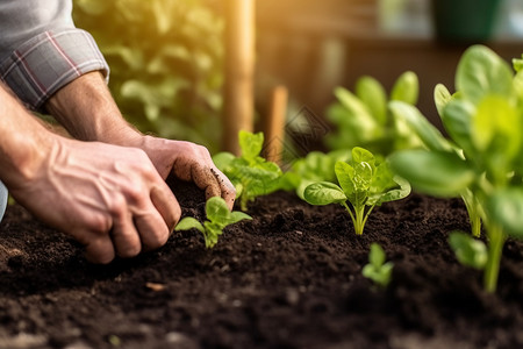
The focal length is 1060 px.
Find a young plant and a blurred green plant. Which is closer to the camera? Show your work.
Young plant: at (359, 186), depth ≈ 72.4 cm
Blurred green plant: at (372, 116), depth ≈ 124.9 cm
Depths: 72.4 < 124.9
Closer: young plant
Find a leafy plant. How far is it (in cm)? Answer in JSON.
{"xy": [438, 147], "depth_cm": 62.2}
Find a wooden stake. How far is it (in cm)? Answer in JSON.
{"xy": [276, 125], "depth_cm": 110.2}
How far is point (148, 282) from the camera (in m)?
0.672
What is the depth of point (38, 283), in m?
0.685
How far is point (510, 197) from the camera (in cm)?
57.4
